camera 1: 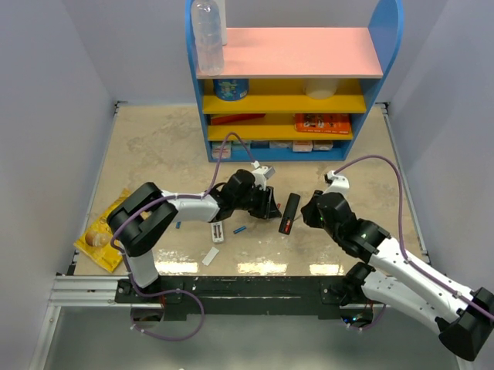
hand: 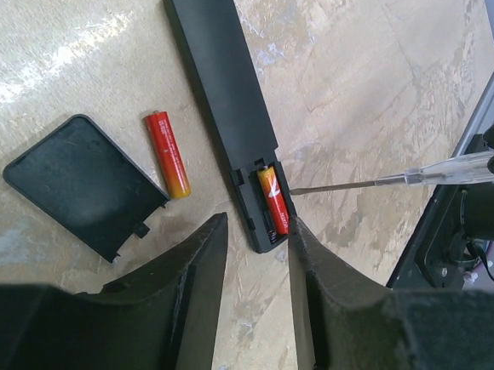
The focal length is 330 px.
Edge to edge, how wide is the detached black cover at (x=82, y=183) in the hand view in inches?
1.5 inches
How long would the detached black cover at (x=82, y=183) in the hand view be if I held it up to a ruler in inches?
2.1 inches
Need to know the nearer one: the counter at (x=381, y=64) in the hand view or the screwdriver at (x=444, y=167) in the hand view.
The screwdriver
